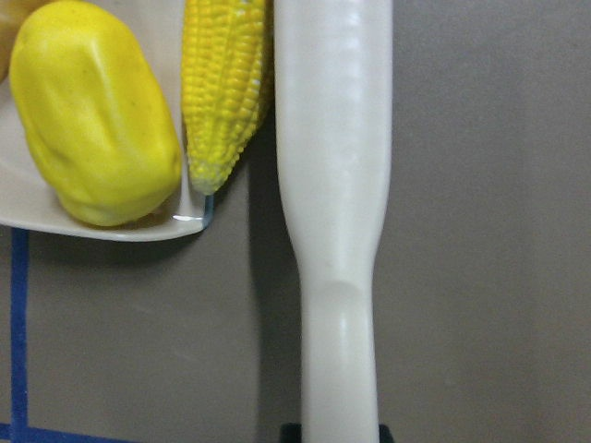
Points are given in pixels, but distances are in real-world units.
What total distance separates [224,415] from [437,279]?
134 millimetres

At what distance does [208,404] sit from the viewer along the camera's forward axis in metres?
0.23

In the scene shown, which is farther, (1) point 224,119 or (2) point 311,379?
(1) point 224,119

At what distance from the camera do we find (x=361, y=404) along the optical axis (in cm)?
12.1

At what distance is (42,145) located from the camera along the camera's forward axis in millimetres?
169

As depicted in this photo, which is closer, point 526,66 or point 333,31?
point 333,31

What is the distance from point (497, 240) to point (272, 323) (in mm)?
120

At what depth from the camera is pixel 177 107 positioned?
193mm

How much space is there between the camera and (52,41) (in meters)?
0.16

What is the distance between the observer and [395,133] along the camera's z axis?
8.16 inches

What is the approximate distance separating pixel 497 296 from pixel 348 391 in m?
0.12

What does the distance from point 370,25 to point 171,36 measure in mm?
104

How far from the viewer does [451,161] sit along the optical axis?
0.678 feet

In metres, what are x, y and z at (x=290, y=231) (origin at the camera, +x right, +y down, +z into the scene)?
(-0.002, 0.004, 0.136)

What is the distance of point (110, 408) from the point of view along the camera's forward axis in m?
0.23

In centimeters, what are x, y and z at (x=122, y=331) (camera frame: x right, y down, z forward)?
(-9.4, 6.0, 22.9)

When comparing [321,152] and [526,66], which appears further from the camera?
[526,66]

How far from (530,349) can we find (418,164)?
4.26 inches

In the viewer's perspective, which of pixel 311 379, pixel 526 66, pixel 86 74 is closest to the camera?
pixel 311 379

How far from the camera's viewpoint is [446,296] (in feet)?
0.70

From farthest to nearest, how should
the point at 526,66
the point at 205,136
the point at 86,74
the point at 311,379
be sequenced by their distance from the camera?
1. the point at 526,66
2. the point at 205,136
3. the point at 86,74
4. the point at 311,379

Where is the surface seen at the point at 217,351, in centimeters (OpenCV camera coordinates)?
(-4.2, 6.9, 22.6)
